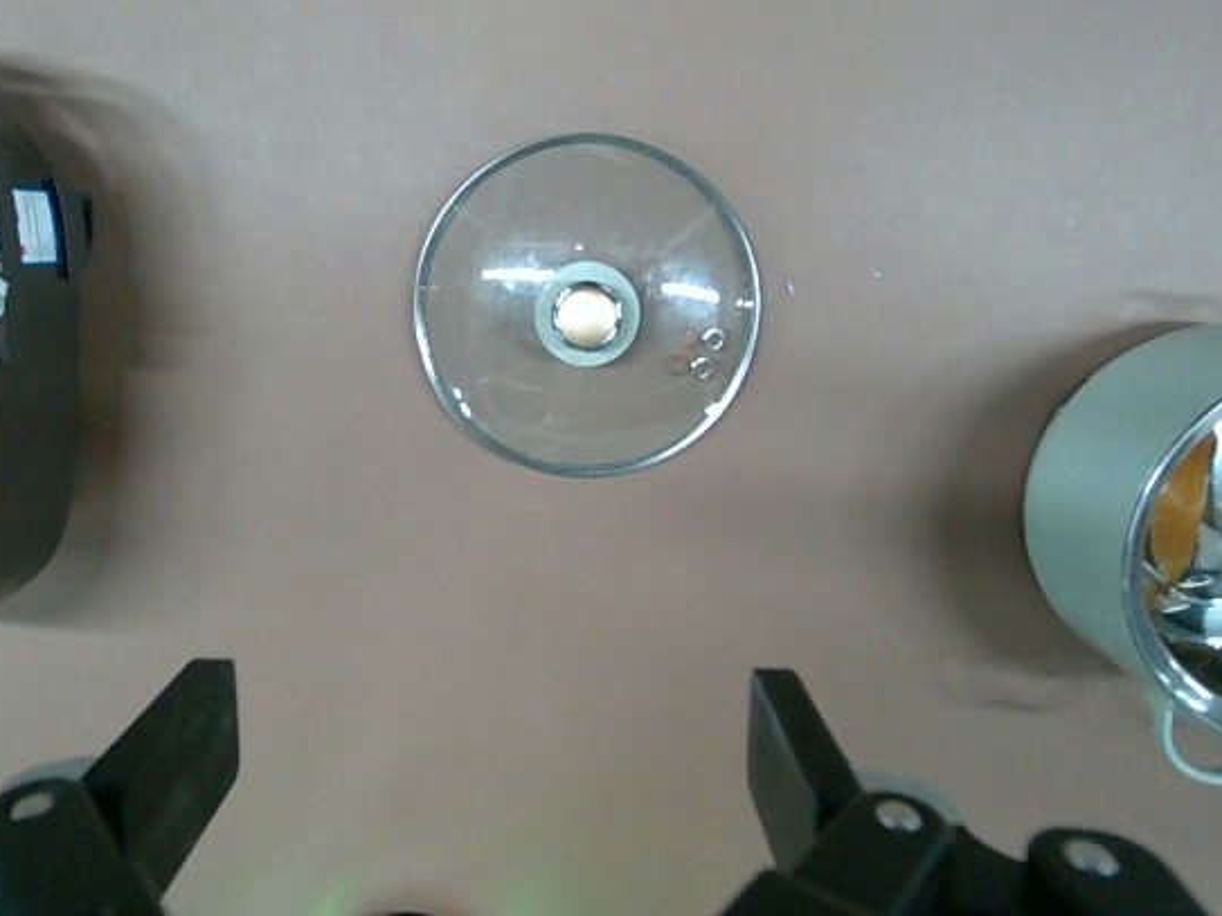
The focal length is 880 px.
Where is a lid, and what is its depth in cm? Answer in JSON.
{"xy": [590, 302], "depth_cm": 55.9}
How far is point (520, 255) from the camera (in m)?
0.61
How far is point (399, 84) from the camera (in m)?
0.60
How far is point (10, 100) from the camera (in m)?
0.61
